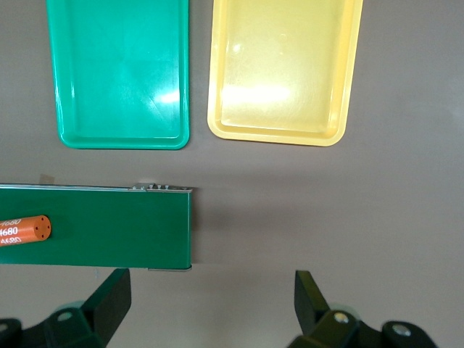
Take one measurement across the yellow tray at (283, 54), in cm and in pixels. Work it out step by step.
Real size ≈ 26.3 cm
Edges: (211, 65), (351, 73)
Size in pixels = √((351 − 211)² + (73 − 65)²) = 140 px
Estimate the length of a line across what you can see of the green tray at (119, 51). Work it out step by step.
Real size ≈ 25.0 cm
Edges: (54, 74), (188, 74)
Size in pixels = 188 − 54 = 134 px
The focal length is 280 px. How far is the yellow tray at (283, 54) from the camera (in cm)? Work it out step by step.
Distance = focal length × real size / size in pixels = 280 × 26.3 / 140 = 52.6 cm
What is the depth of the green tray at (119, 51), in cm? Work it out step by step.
Distance = focal length × real size / size in pixels = 280 × 25.0 / 134 = 52.2 cm
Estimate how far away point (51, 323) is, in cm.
10.1
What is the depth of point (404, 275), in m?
0.615
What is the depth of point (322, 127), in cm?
56.1
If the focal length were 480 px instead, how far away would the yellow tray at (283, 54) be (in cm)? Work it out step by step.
Distance = focal length × real size / size in pixels = 480 × 26.3 / 140 = 90.2 cm
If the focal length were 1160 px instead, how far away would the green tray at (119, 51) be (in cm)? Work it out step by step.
Distance = focal length × real size / size in pixels = 1160 × 25.0 / 134 = 216.4 cm
